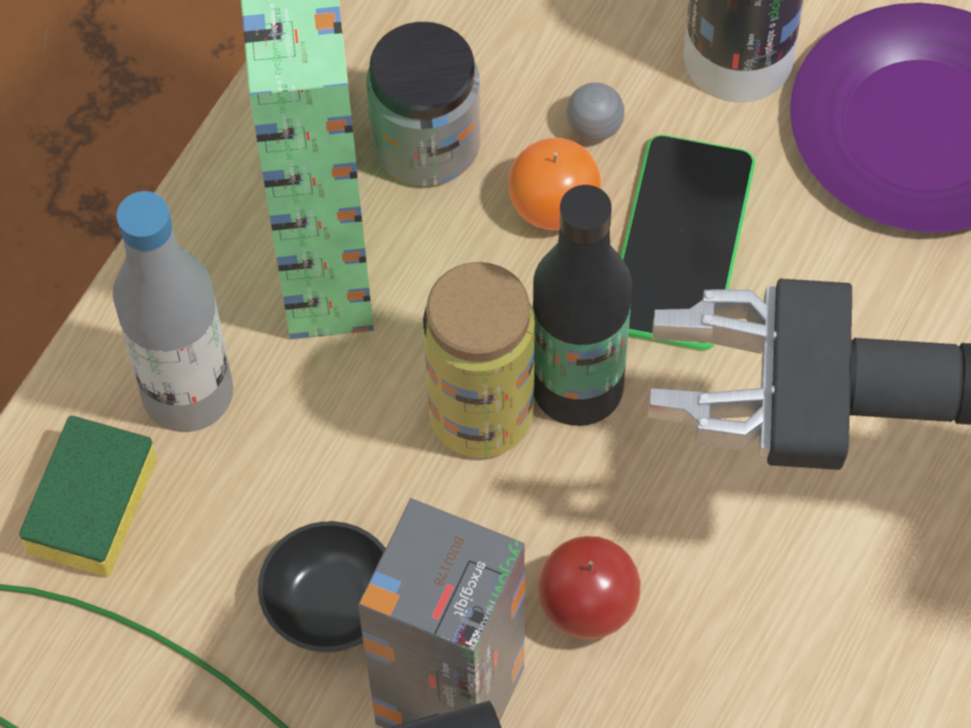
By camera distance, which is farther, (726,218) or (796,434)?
(726,218)

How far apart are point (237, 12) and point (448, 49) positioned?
1038 mm

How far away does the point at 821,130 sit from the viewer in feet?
5.995

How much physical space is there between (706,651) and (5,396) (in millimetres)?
1080

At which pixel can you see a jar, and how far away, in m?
(424, 103), 1.738 m

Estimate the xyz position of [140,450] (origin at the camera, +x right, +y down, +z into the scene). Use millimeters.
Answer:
(-218, 54, 1705)

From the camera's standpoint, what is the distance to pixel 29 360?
2580mm

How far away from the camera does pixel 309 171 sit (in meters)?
1.586

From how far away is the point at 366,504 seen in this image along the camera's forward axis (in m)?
1.720

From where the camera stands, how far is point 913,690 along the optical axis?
5.445 ft

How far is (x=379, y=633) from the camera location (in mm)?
1503

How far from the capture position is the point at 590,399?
1709 millimetres

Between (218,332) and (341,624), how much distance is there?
197mm

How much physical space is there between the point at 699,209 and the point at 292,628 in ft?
1.302

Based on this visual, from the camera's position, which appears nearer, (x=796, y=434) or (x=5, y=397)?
(x=796, y=434)

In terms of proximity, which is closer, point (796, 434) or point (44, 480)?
point (796, 434)

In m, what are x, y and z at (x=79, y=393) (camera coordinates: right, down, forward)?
(-0.264, 0.019, 1.757)

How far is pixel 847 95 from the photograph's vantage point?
72.70 inches
